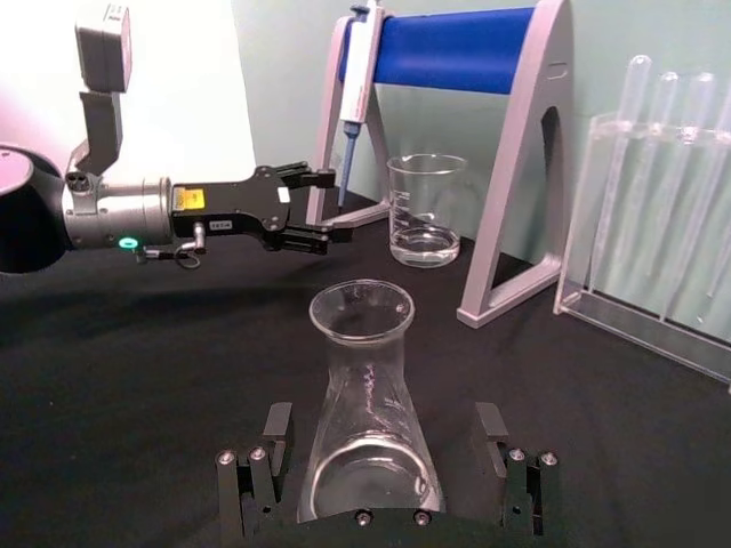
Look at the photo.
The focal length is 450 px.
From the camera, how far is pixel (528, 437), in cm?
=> 30.8 cm
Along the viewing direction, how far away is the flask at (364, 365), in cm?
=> 18.4 cm
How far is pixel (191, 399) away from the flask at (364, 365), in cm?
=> 22.4 cm
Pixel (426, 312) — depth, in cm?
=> 45.2 cm
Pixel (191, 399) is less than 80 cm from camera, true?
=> yep
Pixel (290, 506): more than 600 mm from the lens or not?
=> nope
